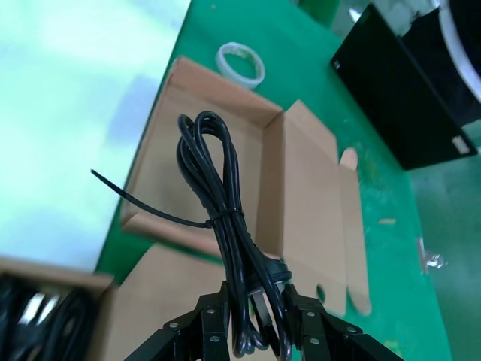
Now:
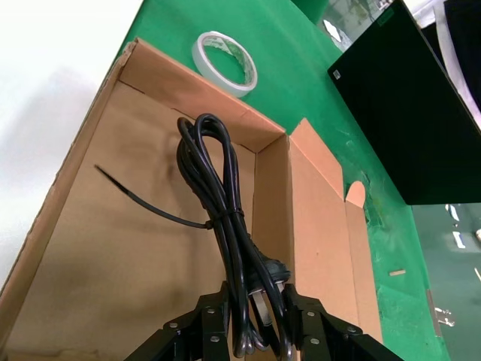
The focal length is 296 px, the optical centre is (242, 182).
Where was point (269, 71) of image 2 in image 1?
[275, 67]
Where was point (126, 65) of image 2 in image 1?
[174, 72]
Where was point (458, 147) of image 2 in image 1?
[430, 115]
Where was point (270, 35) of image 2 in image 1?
[277, 38]
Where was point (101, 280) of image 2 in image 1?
[167, 197]
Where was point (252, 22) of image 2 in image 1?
[261, 30]
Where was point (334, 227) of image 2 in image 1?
[324, 179]
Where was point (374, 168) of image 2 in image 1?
[371, 140]
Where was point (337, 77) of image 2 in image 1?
[337, 67]
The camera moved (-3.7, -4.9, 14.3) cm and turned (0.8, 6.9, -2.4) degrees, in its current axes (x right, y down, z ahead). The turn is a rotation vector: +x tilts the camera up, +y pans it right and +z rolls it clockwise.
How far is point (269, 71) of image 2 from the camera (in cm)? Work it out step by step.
In image 1: (275, 67)
Lens distortion: small
With the camera's turn undone = (275, 67) rotated by (-0.8, -6.9, 2.4) degrees = (244, 73)
Parallax in x = 244 − 269 = -25 px
Pixels from centre = 244 − 242 = 2 px
Depth = (focal length × move right − pixels from centre × move ahead) / parallax = (296 × (-3.7) − 2 × 14.3) / (-25) = (-1095.2 − 28.6) / (-25) = -1123.8 / (-25) = 45.0 cm
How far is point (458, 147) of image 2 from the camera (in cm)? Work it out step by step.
In image 1: (430, 115)
Lens distortion: small
With the camera's turn undone = (430, 115) rotated by (-0.8, -6.9, 2.4) degrees = (385, 130)
Parallax in x = 385 − 458 = -73 px
Pixels from centre = 385 − 242 = 143 px
Depth = (focal length × move right − pixels from centre × move ahead) / parallax = (296 × (-3.7) − 143 × 14.3) / (-73) = (-1095.2 − 2044.9) / (-73) = -3140.1 / (-73) = 43.0 cm
